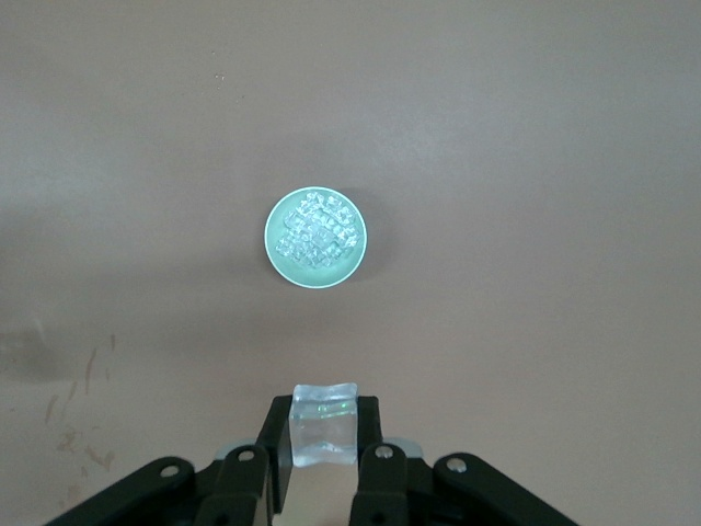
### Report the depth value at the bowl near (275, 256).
~57.4 centimeters.

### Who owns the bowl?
Can't tell from the photo.

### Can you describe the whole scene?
A black gripper at the bottom of the view has a clear, ice-like block between its fingers. Beyond it, a small round mint-colored bowl full of little clear cubes sits on a plain grayish surface. There are some faint reddish-brown marks on the surface at the lower left.

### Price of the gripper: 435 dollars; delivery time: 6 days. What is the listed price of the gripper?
The gripper's listed price is 435 dollars.

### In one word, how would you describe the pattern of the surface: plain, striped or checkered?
Plain

